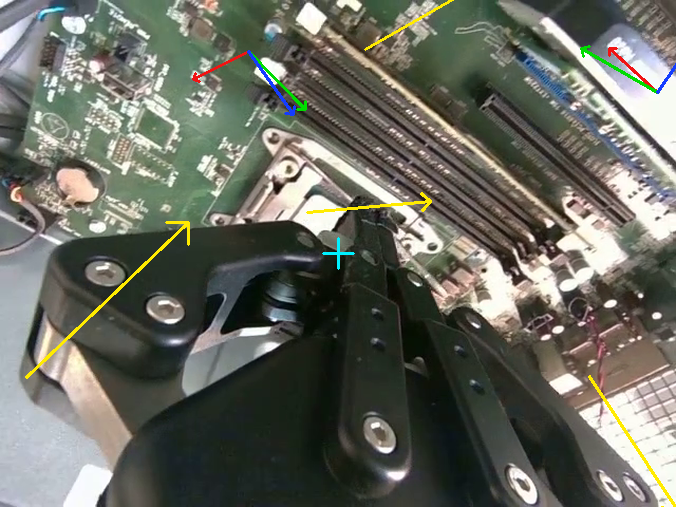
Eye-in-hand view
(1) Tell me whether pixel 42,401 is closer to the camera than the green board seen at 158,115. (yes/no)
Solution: yes
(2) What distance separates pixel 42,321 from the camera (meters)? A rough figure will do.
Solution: Approximately 0.07 m.
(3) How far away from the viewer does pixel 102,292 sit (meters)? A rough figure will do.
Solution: Roughly 0.07 m.
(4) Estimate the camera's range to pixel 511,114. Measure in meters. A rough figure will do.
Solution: I'd estimate 0.16 m.
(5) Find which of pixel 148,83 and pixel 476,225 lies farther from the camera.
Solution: Pixel 476,225 sits farther back.
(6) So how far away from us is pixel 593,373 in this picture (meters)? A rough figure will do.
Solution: I'd estimate 0.23 m.
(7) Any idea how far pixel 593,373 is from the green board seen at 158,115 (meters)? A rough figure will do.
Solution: 0.26 m or so.
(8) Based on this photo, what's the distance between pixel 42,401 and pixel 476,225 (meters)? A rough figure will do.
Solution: Looks like 0.18 m.
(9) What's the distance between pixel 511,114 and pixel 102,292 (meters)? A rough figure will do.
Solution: Straight line: 0.15 m.
